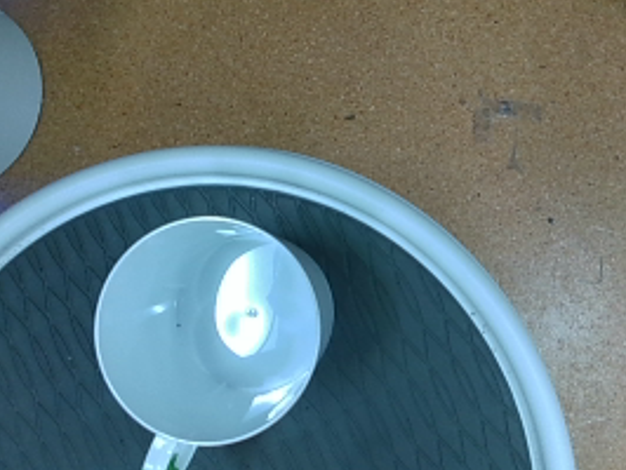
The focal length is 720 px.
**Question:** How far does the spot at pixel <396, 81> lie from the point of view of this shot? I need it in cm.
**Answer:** Approximately 48.8 centimetres.

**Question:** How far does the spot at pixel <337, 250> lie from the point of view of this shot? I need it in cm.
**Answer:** Approximately 30.7 centimetres.

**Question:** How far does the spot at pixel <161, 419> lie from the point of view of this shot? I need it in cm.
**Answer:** Approximately 23.7 centimetres.

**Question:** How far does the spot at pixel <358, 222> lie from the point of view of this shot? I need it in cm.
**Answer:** Approximately 30.5 centimetres.

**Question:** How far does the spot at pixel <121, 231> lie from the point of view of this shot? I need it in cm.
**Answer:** Approximately 31.7 centimetres.

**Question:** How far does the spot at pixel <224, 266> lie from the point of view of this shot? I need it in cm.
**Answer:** Approximately 30.1 centimetres.

